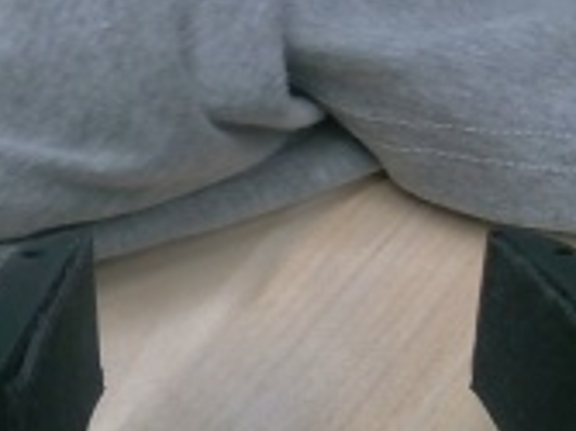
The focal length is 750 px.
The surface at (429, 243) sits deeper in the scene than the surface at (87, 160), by 3.7 cm.
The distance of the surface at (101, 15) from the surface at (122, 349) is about 5.9 cm.
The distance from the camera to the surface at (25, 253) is 8.8 cm.
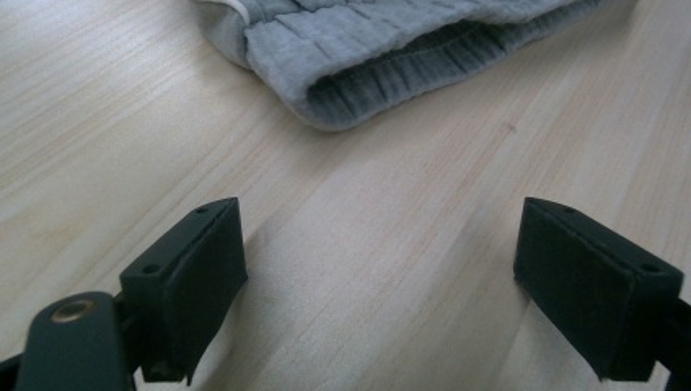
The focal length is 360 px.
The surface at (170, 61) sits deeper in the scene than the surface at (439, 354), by 5.2 cm.
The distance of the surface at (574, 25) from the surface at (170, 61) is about 17.8 cm.
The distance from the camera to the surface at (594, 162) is 12.3 cm.
